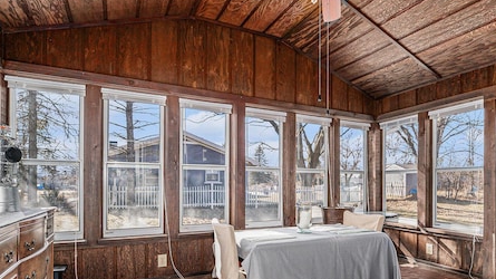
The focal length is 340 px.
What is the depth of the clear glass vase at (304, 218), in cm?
308.8
